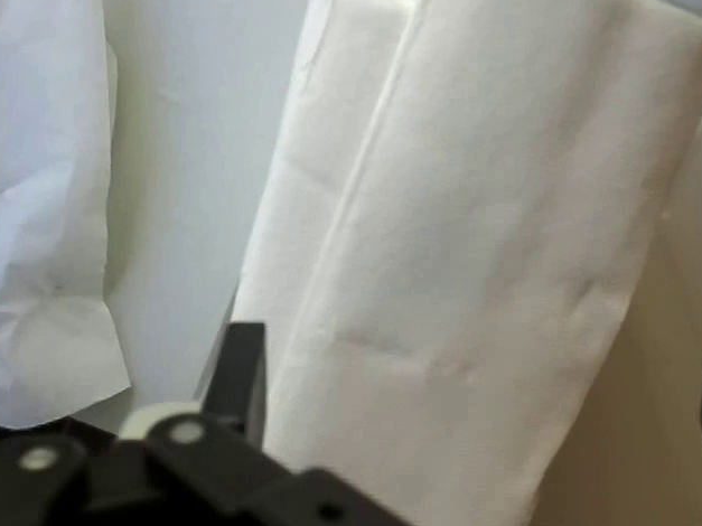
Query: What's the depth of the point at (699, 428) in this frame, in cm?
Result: Roughly 40.7 cm.
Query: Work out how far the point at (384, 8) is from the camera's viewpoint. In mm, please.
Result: It's 204 mm away.
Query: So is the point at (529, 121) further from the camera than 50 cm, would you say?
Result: no
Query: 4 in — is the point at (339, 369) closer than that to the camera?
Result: no
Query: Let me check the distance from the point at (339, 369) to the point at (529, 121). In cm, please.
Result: The distance is about 7.9 cm.
